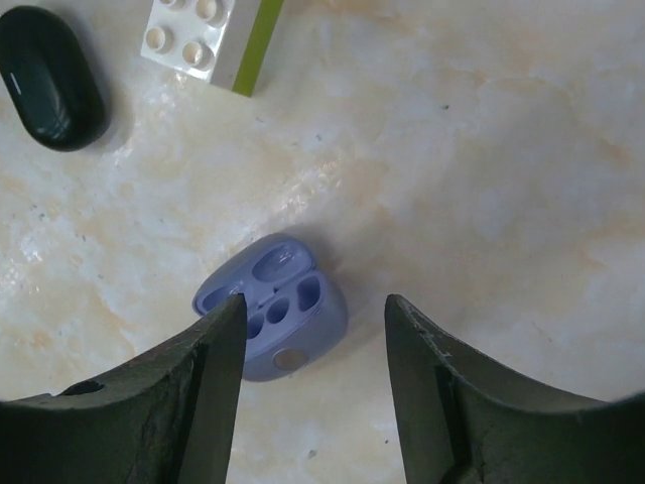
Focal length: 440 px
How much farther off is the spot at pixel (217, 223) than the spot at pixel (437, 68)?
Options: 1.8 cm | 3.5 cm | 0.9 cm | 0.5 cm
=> 3.5 cm
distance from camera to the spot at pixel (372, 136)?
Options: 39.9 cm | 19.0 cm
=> 19.0 cm
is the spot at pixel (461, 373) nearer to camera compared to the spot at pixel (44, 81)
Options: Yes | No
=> Yes
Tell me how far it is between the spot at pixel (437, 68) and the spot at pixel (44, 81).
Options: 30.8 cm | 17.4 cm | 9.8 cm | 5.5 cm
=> 17.4 cm
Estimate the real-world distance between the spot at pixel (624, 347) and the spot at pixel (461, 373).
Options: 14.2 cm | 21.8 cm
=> 14.2 cm
